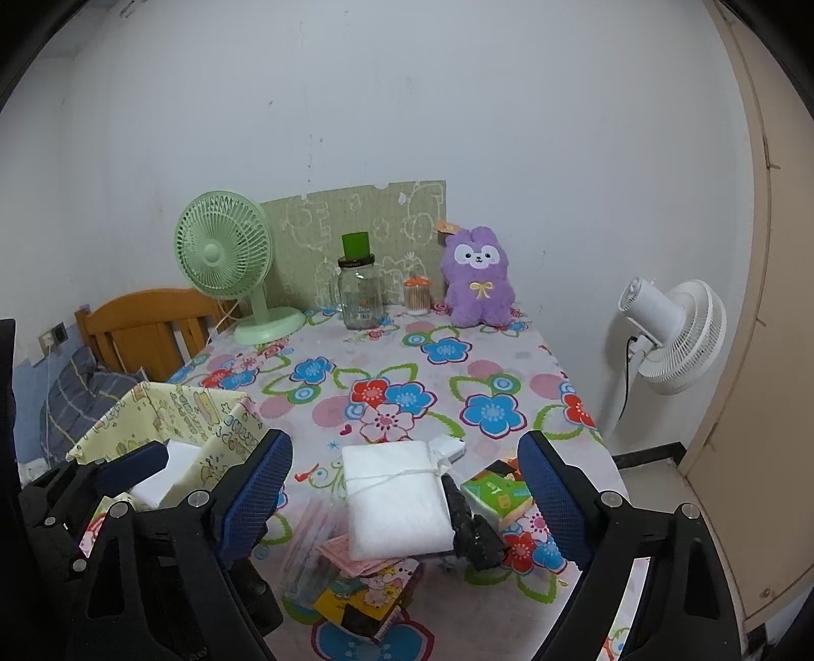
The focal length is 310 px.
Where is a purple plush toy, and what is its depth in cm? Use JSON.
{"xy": [476, 262], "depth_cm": 58.2}
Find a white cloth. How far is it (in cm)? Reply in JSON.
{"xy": [397, 501], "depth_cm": 19.1}
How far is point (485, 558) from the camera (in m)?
0.177
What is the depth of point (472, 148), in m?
0.565
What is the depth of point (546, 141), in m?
0.535
